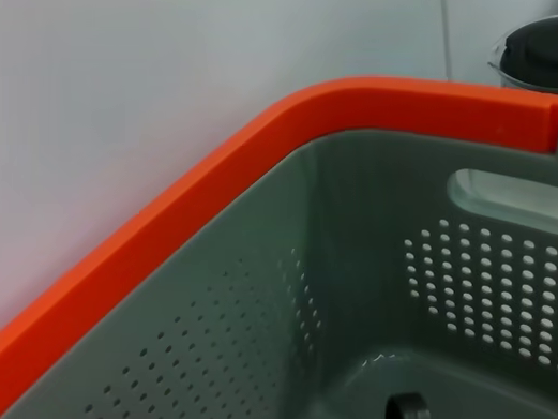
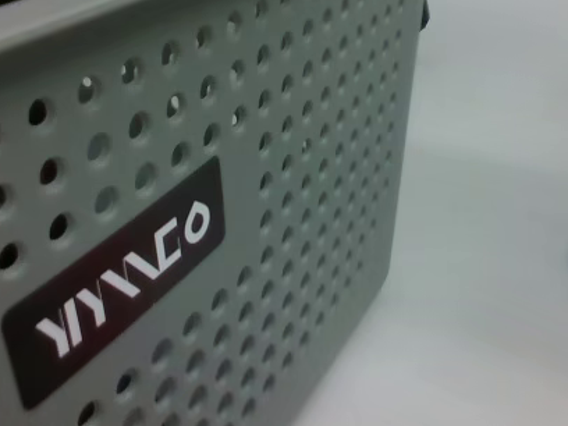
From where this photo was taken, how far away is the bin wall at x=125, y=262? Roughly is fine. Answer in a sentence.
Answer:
In camera coordinates, the bin wall at x=125, y=262 has a depth of 6 inches.
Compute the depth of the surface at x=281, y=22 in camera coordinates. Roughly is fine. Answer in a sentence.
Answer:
The range from the camera to the surface at x=281, y=22 is 7 inches.
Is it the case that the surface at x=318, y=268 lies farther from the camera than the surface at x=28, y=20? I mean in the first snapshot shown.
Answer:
yep
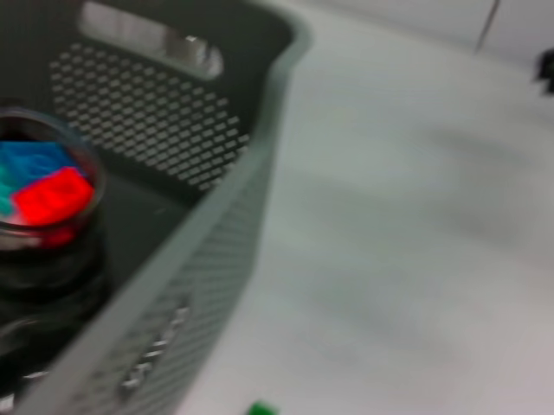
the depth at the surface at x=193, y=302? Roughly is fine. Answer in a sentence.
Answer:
The z-distance from the camera to the surface at x=193, y=302 is 10 inches.
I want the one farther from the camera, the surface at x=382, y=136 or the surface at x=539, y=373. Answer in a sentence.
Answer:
Comparing the surface at x=382, y=136 with the surface at x=539, y=373, the object at greater depth is the surface at x=382, y=136.
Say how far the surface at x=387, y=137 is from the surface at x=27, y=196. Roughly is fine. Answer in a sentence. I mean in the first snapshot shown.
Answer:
Going straight from the surface at x=387, y=137 to the surface at x=27, y=196 covers 6 inches.
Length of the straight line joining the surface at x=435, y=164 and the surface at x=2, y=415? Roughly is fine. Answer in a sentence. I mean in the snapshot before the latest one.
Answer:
The Euclidean distance from the surface at x=435, y=164 to the surface at x=2, y=415 measures 12 inches.
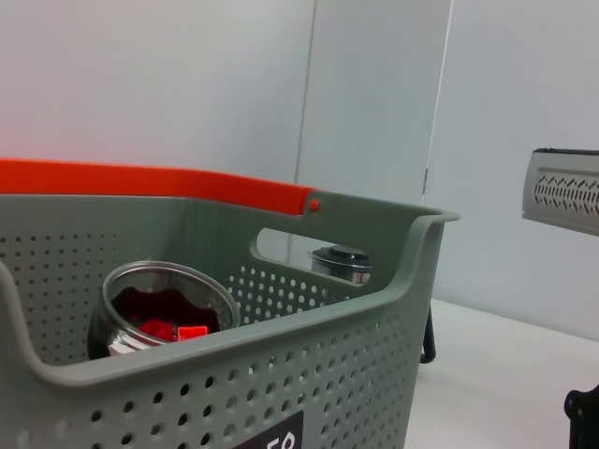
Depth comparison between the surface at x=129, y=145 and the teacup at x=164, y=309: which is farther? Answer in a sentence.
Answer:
Out of the surface at x=129, y=145 and the teacup at x=164, y=309, the one further from the camera is the surface at x=129, y=145.
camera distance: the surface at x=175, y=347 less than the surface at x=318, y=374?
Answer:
yep
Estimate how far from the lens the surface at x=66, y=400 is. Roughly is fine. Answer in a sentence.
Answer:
Relative to the camera, the surface at x=66, y=400 sits at a depth of 6 inches.
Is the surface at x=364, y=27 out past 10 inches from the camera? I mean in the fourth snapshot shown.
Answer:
yep
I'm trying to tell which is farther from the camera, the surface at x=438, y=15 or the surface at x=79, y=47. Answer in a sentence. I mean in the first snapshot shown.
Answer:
Ranking the surface at x=438, y=15 and the surface at x=79, y=47 by depth, the farther comes out as the surface at x=438, y=15.
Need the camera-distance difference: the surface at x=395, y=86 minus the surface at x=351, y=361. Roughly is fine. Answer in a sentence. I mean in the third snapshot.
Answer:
From the viewpoint, the surface at x=395, y=86 is farther than the surface at x=351, y=361 by approximately 12 inches.
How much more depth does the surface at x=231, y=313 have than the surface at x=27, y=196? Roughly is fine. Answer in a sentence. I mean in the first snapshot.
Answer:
The additional distance from the camera to the surface at x=231, y=313, beyond the surface at x=27, y=196, is 3 inches.
